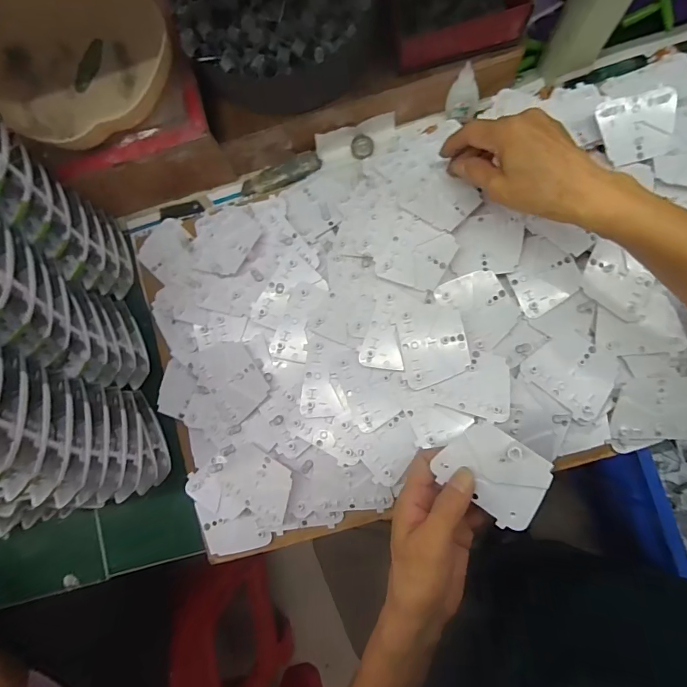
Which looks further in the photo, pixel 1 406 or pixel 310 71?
pixel 310 71

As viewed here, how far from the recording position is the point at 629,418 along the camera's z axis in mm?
398

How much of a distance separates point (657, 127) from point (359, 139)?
31.4 centimetres

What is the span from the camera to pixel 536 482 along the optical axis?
1.008 feet

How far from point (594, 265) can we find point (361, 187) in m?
0.256

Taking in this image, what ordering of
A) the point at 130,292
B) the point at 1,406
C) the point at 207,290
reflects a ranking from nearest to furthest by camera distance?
the point at 1,406, the point at 207,290, the point at 130,292

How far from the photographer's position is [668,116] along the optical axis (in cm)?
41.6

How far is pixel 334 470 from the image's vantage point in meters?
0.408

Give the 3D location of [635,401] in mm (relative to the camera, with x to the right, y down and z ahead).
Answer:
(283, 57, 393)

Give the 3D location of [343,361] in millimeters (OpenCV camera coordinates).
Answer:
(0, 19, 411)

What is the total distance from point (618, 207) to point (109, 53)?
0.512 m

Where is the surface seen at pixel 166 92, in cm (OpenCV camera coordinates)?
(-18.5, -26.2, 42.3)

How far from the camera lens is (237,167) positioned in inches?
19.47

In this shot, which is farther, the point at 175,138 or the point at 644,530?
the point at 644,530

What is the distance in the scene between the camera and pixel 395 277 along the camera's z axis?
1.350 feet

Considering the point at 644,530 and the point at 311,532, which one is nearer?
the point at 311,532

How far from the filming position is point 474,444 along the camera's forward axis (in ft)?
1.055

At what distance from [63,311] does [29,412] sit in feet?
0.339

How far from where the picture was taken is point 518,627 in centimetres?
50.1

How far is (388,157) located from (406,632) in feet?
1.493

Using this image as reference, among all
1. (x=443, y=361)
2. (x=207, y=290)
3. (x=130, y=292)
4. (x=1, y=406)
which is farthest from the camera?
(x=130, y=292)

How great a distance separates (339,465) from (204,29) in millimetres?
455

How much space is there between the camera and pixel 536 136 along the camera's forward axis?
320 millimetres
